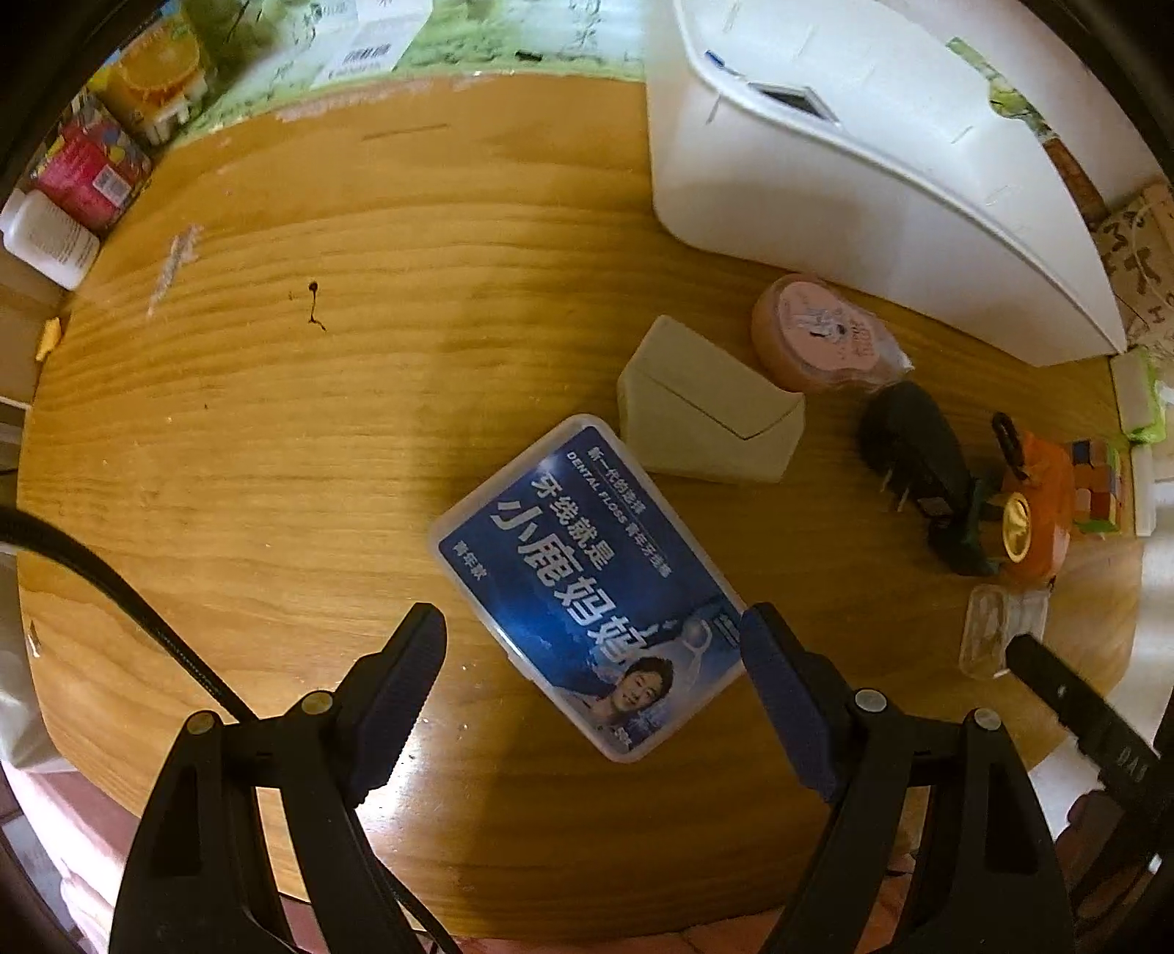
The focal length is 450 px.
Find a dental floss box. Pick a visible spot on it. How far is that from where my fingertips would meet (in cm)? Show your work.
Where the fingertips would meet: pixel (587, 608), depth ≈ 13.1 cm
Dental floss box: pixel (587, 579), depth ≈ 11.1 cm
Ahead = object depth − fingertip depth = 11.1 − 13.1 = -2.0 cm
Right of the fingertips ≈ 0.0 cm
Down from the fingertips ≈ -1.3 cm
Total distance = √(ahead² + right² + down²) = √((-2.0)² + 0.0² + (-1.3)²) = 2.4 cm
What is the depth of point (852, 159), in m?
0.08
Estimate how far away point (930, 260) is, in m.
0.12
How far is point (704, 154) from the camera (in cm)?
10.2
